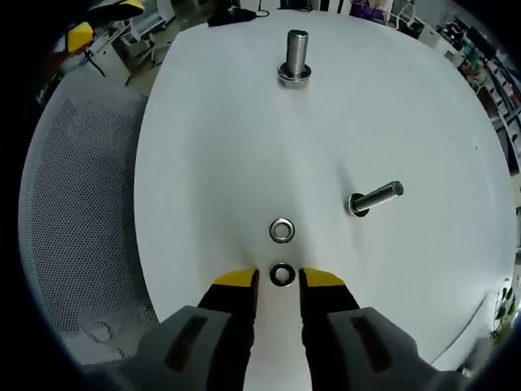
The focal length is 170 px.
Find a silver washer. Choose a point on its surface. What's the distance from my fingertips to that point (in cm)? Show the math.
Where the fingertips would meet: at (287, 264), depth ≈ 12.8 cm
Silver washer: at (281, 221), depth ≈ 13.2 cm
Ahead = object depth − fingertip depth = 13.2 − 12.8 = 0.4 cm
Right of the fingertips ≈ -0.5 cm
Down from the fingertips ≈ -3.4 cm
Straight-line distance = √(ahead² + right² + down²) = √(0.4² + (-0.5)² + (-3.4)²) = 3.5 cm
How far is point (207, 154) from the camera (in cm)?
14.7
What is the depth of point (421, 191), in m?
0.136
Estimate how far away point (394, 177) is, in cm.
14.0
